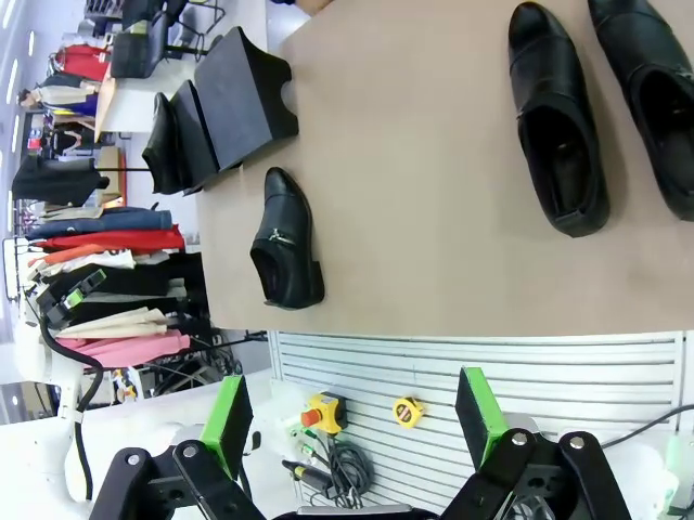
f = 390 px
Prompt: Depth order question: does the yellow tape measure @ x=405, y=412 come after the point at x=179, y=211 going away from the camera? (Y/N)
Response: N

